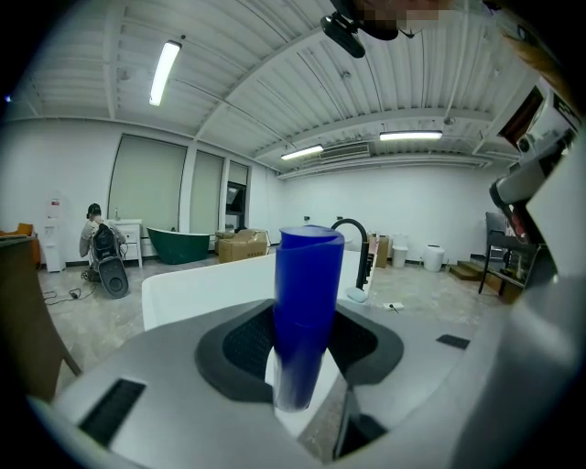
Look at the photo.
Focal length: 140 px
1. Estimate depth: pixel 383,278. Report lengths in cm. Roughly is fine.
206
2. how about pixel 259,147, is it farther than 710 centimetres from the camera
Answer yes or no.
no
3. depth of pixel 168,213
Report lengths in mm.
2371
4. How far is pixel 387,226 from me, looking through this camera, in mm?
3155
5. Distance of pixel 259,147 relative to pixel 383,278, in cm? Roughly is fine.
411
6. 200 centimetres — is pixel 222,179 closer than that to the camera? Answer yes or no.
no
